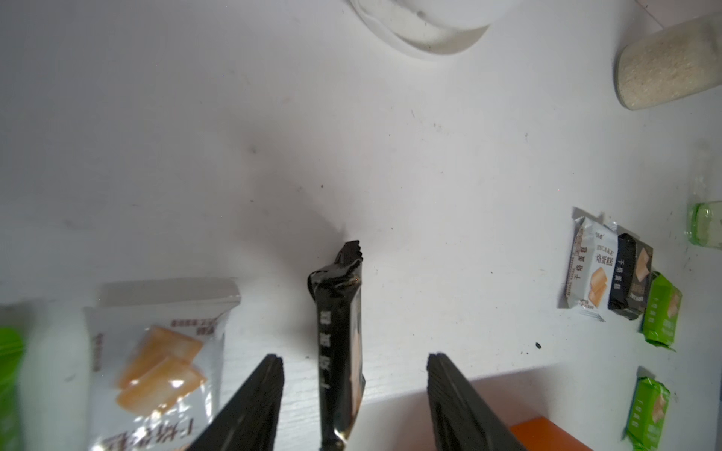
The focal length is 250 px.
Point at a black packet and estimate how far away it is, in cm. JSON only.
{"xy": [633, 268], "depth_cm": 25.1}
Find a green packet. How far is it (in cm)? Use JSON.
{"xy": [650, 403], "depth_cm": 28.0}
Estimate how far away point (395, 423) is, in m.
0.163
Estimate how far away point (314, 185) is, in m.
0.136
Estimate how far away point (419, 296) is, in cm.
16.6
